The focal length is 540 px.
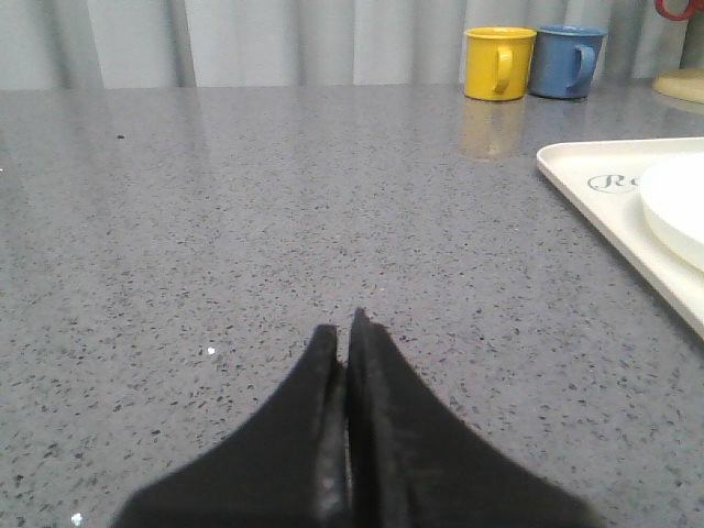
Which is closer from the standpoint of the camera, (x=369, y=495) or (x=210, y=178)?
(x=369, y=495)

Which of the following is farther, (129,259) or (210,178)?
(210,178)

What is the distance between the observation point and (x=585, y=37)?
55.6 centimetres

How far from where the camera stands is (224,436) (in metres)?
0.185

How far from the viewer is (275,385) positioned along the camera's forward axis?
20.7 cm

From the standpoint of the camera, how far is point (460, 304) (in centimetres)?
25.3

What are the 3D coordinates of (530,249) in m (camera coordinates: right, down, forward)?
(0.098, 0.005, 0.298)

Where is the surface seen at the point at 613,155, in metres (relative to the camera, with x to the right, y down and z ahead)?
(0.200, -0.064, 0.418)

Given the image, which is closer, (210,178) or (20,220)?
(20,220)

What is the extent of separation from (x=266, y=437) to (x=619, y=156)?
0.416 meters

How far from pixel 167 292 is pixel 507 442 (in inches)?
6.80

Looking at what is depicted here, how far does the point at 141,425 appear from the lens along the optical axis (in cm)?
19.2

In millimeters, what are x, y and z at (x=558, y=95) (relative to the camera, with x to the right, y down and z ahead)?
(224, -157, 592)

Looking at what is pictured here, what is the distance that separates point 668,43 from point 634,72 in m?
0.047

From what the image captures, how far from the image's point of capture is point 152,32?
65.8 centimetres

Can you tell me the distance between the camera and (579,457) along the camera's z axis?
0.176 meters

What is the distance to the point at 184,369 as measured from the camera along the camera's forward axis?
0.217m

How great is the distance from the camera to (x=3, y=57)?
26.20 inches

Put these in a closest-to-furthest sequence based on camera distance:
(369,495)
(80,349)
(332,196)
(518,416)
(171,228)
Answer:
(369,495) < (518,416) < (80,349) < (171,228) < (332,196)

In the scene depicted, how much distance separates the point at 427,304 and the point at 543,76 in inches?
17.14

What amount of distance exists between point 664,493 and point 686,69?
0.651 meters

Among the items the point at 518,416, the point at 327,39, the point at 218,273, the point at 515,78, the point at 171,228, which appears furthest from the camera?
the point at 327,39

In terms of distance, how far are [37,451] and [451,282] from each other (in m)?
0.184
